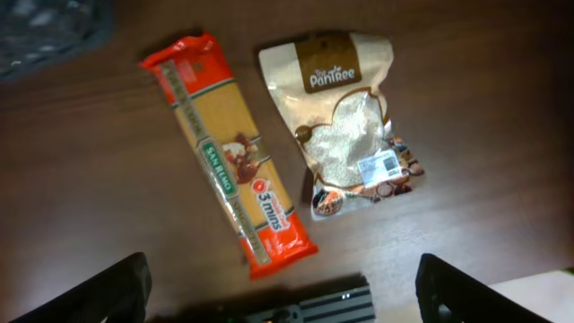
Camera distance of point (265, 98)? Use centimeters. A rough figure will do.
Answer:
38 centimeters
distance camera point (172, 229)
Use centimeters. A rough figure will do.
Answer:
40 centimeters
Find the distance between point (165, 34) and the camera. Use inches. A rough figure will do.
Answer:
14 inches
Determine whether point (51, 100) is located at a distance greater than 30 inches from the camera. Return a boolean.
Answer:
False
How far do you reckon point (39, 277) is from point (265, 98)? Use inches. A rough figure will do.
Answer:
16 inches
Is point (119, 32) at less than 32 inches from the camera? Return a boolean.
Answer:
True
